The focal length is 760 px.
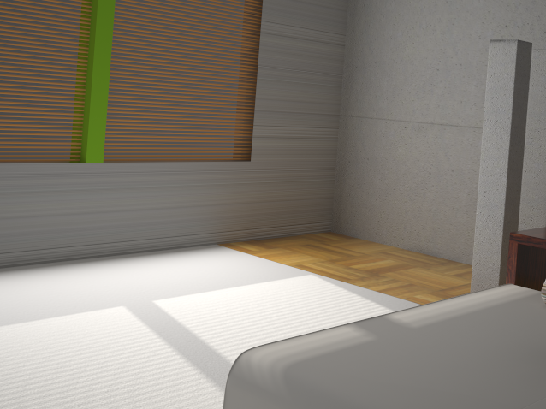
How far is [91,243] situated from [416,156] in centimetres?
276

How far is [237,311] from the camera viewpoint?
171 inches

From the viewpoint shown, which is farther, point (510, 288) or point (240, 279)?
point (240, 279)

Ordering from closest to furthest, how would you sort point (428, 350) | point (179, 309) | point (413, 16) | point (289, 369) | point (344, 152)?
point (289, 369) → point (428, 350) → point (179, 309) → point (413, 16) → point (344, 152)

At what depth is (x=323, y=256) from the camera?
6.01 metres

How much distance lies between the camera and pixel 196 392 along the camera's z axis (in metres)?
3.19

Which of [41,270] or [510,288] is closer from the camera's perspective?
[510,288]

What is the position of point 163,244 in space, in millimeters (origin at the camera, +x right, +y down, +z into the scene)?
(-817, 291, 5794)

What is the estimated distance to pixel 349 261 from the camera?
5.89 meters

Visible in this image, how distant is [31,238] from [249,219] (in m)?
1.92

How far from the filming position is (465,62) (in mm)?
5997

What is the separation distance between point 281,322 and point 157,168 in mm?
1912

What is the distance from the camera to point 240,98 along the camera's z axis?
21.0 feet

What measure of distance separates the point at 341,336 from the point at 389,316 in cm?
31

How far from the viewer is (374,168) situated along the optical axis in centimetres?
672

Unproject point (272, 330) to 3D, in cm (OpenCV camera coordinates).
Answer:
(0, 65, 405)

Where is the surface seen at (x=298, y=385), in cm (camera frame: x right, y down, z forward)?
(6, 44, 195)

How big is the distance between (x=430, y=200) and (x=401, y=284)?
1.27 meters

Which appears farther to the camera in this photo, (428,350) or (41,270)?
(41,270)

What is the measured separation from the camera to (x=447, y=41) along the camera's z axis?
6.10 metres

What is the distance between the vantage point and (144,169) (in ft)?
18.2

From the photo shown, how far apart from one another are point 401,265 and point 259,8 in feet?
7.81

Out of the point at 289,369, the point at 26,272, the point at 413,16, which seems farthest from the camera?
the point at 413,16
